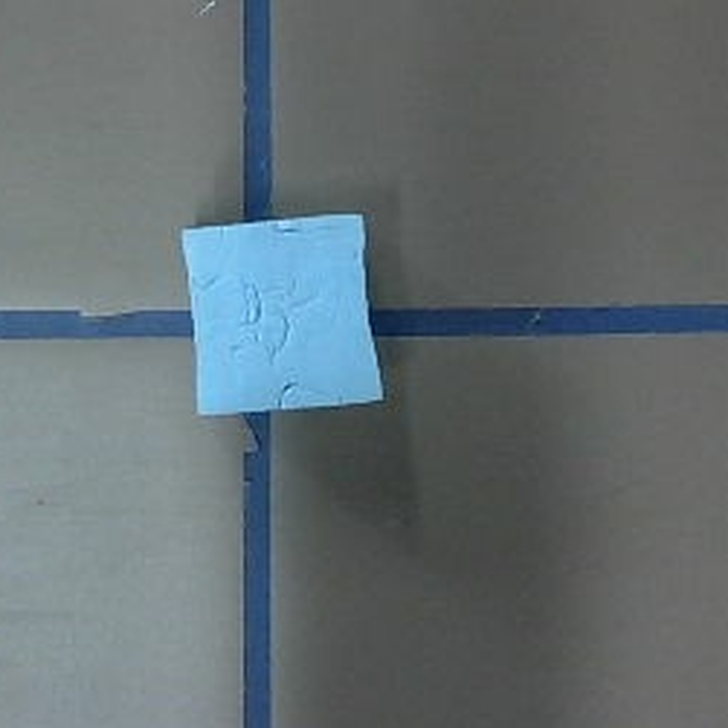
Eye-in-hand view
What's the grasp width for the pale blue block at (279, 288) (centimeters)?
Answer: 5 centimeters
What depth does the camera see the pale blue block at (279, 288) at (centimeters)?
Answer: 43 centimeters
